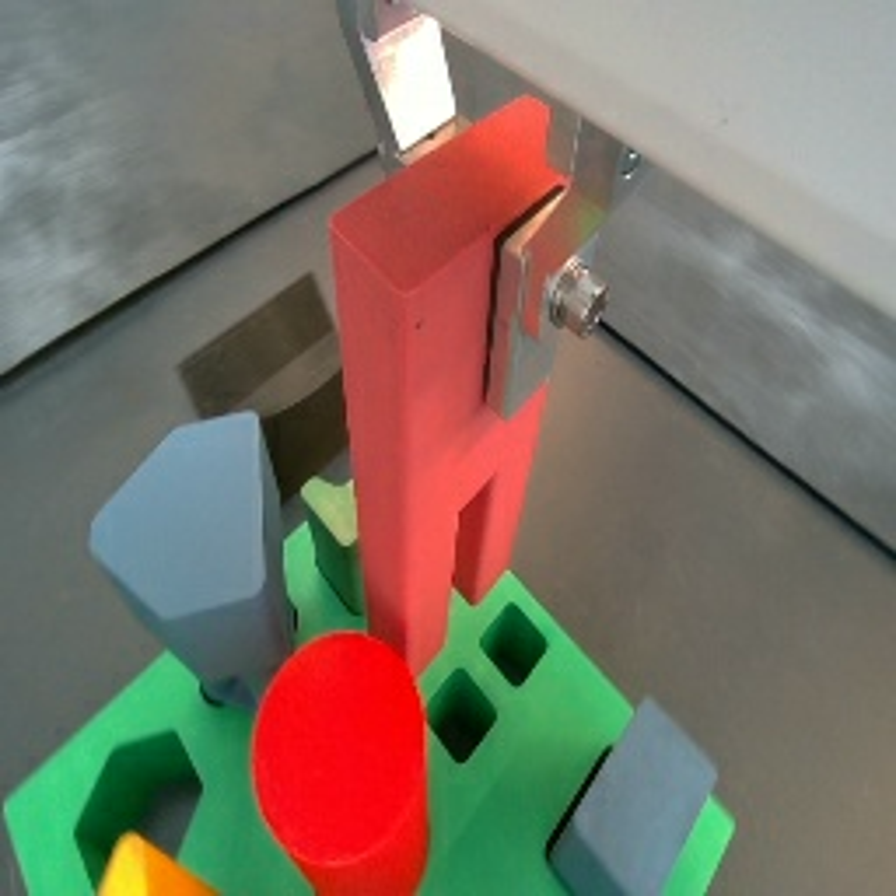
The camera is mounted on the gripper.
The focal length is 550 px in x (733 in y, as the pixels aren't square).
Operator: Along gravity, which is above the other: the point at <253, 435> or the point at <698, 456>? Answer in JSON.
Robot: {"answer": "point at <253, 435>"}
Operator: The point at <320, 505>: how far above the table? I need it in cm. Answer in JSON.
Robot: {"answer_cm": 10.0}
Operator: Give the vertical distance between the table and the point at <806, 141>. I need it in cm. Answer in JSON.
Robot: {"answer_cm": 28.2}
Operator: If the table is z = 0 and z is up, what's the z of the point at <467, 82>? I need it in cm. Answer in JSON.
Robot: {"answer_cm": 6.1}
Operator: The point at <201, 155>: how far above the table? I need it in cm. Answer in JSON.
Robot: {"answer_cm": 4.9}
